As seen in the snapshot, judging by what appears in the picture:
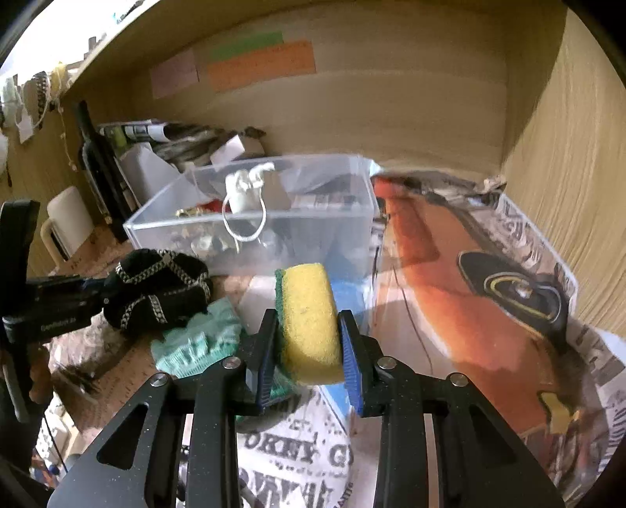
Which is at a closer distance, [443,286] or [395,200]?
[443,286]

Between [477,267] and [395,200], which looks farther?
[395,200]

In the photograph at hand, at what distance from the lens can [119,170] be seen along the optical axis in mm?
293

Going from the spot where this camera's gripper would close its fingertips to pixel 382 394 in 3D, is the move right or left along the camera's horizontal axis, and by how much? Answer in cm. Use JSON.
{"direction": "right", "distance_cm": 2.2}

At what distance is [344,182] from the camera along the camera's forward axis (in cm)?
34.2

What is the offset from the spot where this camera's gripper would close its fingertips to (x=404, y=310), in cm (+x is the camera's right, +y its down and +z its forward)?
(7.5, 0.4, 4.7)

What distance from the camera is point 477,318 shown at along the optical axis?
15.5 cm

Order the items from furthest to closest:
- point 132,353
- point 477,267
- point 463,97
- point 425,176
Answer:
1. point 425,176
2. point 463,97
3. point 477,267
4. point 132,353

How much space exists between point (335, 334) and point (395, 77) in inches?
14.39

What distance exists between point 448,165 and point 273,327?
1.257 feet

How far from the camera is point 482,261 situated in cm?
20.7

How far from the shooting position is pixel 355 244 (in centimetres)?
19.3

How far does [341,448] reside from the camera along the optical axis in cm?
10.0

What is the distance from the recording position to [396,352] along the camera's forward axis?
0.149 metres

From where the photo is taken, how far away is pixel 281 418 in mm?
120

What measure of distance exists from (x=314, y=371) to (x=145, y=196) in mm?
404

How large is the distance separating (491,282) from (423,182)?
23.1cm

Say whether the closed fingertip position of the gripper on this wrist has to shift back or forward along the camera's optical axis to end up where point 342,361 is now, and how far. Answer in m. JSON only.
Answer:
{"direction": "back", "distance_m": 0.037}

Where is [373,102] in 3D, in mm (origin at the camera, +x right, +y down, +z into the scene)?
(102, -240, 305)

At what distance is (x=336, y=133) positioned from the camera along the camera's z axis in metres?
0.357

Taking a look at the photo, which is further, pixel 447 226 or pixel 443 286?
pixel 447 226

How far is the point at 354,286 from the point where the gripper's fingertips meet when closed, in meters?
0.086

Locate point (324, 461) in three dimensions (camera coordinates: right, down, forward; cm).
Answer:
(0.9, 10.7, 9.4)

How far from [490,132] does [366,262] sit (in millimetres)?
318

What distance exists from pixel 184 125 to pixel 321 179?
282 millimetres

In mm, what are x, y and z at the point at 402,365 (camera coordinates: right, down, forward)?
(33, 37, 73)

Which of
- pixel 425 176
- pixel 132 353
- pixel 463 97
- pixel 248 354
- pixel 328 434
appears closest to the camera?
pixel 248 354
